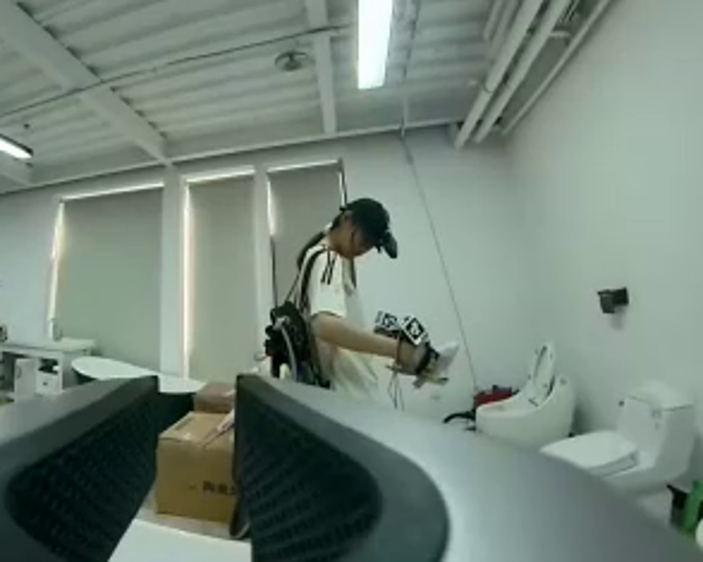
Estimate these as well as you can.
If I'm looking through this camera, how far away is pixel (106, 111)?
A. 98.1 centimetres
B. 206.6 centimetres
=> B.
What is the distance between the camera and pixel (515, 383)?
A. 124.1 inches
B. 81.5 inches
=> A.
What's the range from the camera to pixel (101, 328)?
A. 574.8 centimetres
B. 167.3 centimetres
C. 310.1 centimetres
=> C.
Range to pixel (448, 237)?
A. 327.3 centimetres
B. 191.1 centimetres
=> A.
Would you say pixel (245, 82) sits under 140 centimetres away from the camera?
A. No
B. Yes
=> A.
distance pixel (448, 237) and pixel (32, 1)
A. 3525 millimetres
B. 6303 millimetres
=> A.
